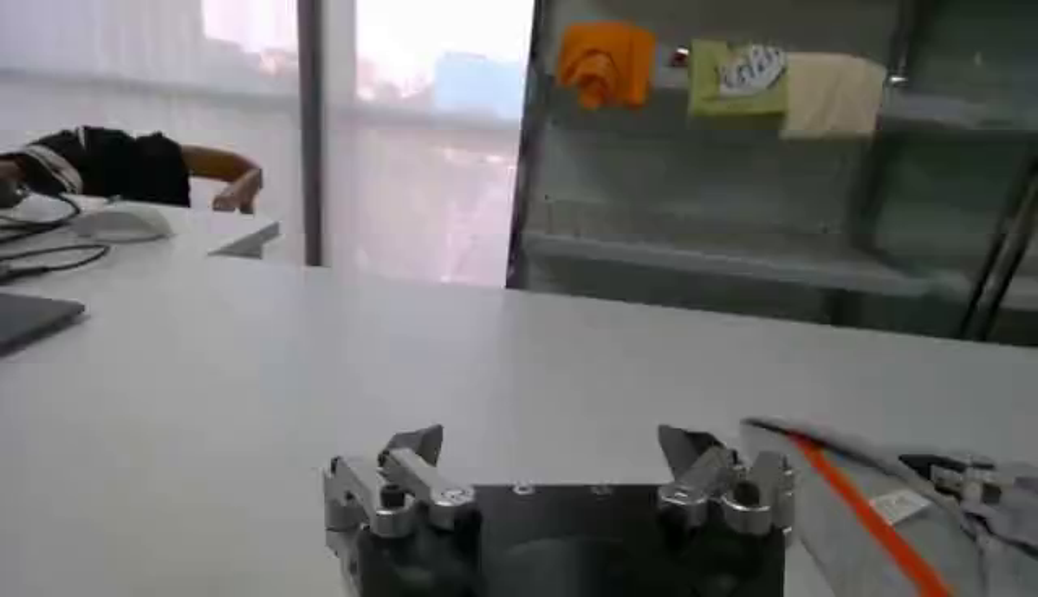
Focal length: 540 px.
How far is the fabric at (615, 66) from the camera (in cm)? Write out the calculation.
True size ≈ 18.3 cm
Edges: (558, 66), (652, 66)
Size in pixels = 652 − 558 = 94 px
Depth = focal length × true size / size in pixels = 540 × 18.3 / 94 = 105.1 cm
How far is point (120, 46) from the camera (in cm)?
166.9
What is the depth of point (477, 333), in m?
0.513
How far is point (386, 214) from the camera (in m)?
1.778
